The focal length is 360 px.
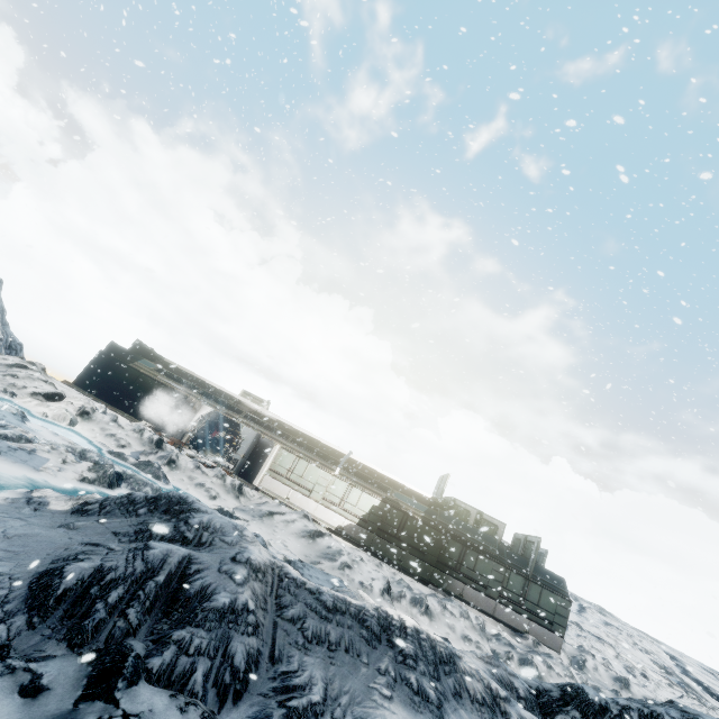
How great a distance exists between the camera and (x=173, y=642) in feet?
13.8

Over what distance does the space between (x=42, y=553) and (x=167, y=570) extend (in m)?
1.83

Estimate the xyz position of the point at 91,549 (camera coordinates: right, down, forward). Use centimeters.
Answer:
(-402, 286, 539)

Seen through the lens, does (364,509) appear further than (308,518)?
Yes

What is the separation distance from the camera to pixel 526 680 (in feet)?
32.6

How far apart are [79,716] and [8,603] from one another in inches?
67.0

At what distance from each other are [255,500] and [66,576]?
15.9 m

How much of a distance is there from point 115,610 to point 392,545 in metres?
18.0

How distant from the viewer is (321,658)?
16.7 feet

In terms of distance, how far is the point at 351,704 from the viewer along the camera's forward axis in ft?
15.0

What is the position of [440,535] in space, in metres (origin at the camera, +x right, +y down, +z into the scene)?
(4.59, 9.92, 20.28)

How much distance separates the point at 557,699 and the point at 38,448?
1531 cm

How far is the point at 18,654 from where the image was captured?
3666 millimetres

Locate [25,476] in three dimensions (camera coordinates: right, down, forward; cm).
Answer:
(-791, 278, 851)

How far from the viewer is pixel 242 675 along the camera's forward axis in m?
4.31

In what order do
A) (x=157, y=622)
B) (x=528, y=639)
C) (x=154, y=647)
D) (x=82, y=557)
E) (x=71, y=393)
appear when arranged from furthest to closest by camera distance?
(x=71, y=393) > (x=528, y=639) > (x=82, y=557) > (x=157, y=622) > (x=154, y=647)

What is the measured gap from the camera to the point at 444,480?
90.6 feet

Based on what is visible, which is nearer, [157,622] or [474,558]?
[157,622]

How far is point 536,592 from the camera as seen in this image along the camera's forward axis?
1927 centimetres

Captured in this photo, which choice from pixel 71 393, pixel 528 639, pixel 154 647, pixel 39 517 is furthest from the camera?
pixel 71 393

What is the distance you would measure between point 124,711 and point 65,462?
9058mm

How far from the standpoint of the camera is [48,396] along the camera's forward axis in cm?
1727

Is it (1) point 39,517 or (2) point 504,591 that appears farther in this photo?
(2) point 504,591
